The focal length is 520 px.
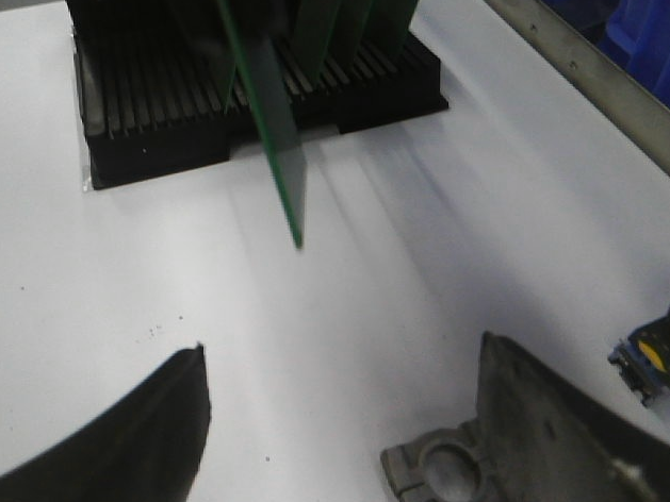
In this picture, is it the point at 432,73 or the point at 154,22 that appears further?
the point at 154,22

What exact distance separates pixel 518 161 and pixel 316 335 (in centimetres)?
20.1

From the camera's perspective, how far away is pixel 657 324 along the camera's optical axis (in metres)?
0.259

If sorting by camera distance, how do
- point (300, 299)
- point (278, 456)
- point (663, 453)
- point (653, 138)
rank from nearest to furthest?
point (663, 453), point (278, 456), point (300, 299), point (653, 138)

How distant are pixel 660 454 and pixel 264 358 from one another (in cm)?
23.2

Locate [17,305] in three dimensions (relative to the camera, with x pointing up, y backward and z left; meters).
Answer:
(-0.031, -0.299, 0.179)

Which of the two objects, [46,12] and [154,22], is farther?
[46,12]

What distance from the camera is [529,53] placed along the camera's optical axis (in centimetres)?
46.0

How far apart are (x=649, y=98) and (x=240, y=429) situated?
34.9 centimetres

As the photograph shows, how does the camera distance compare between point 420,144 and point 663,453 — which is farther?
point 420,144

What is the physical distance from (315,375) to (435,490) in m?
0.079

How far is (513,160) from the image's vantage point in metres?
0.381

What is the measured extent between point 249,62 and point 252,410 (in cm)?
17.9

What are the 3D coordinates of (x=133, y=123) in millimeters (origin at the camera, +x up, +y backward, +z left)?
(83, -340, 131)

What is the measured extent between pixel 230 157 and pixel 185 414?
295 millimetres

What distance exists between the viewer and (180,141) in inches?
13.87

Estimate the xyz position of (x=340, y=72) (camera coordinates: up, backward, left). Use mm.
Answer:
(129, -376, -4)

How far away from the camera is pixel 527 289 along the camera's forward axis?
0.315m

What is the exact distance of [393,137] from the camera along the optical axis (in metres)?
0.392

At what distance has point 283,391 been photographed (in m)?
0.274

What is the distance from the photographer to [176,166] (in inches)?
14.24

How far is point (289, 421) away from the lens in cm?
26.6

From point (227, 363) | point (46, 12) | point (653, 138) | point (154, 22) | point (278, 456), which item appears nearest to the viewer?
point (278, 456)
